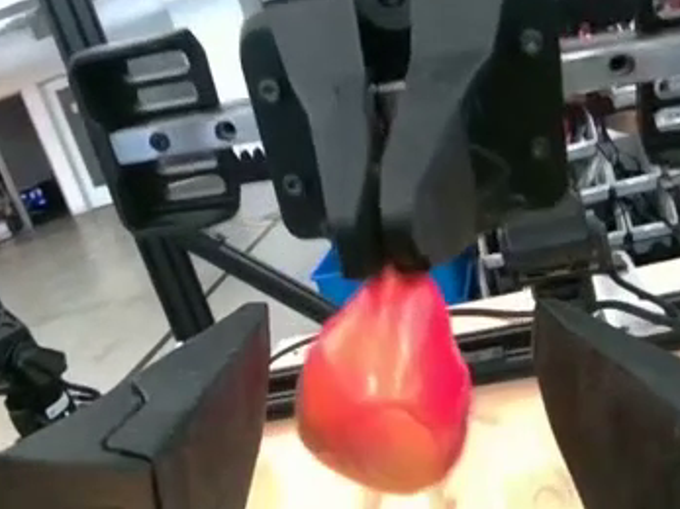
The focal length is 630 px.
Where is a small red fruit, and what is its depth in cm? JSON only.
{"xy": [383, 392], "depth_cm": 8.1}
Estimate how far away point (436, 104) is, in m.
0.11
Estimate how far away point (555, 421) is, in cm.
9.6
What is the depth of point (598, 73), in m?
0.15
